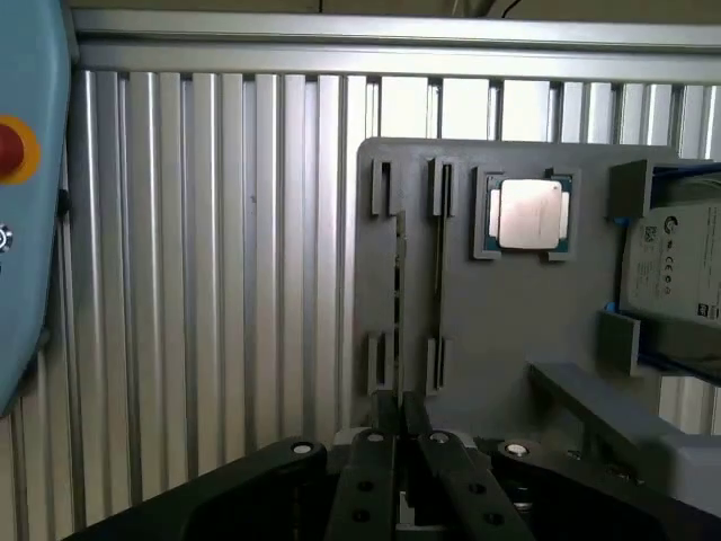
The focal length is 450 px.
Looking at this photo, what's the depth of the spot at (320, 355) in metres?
0.298 m
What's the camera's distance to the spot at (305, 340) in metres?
0.297 m
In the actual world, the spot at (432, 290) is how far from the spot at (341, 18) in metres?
0.182 m
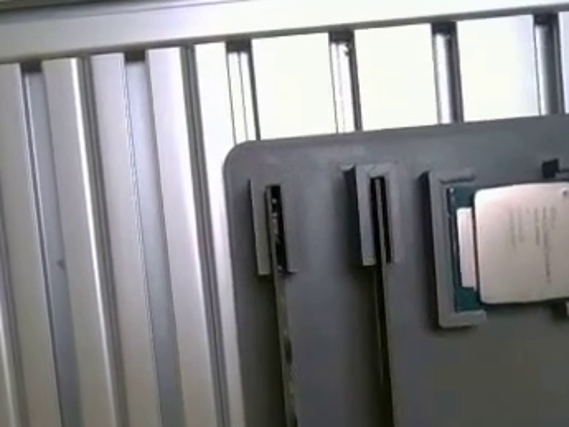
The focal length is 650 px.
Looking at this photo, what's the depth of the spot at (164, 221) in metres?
0.252 m
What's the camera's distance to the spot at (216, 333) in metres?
0.249 m
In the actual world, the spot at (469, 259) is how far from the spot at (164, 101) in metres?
0.129 m
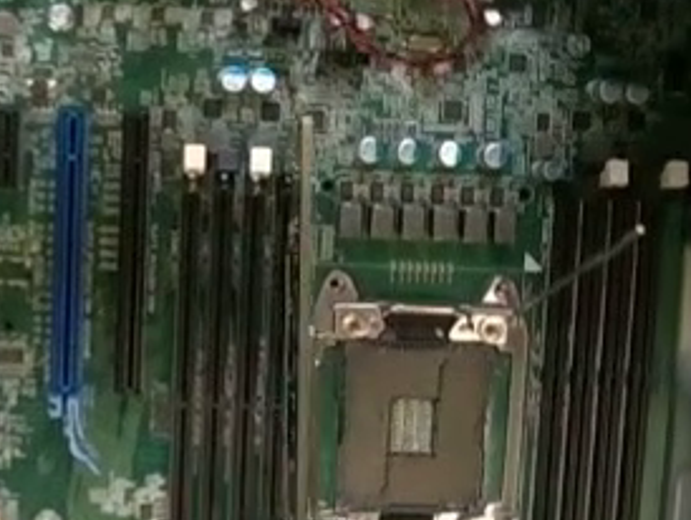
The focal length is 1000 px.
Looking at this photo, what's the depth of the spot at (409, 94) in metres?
0.331 m
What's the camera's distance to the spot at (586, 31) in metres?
0.342 m
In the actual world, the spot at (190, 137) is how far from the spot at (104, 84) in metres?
0.032 m
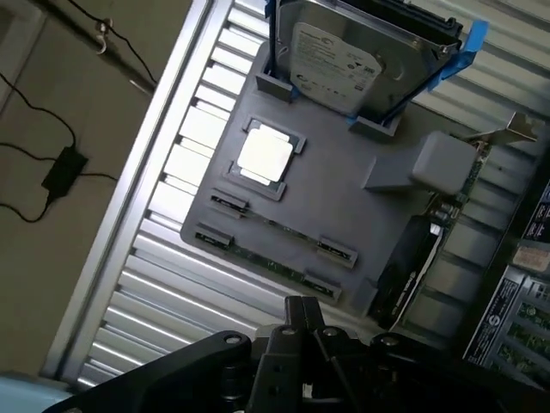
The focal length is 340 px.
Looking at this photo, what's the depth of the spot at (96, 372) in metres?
0.339 m
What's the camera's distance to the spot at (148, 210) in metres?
0.334 m
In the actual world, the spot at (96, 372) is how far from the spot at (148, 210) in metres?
0.173 m
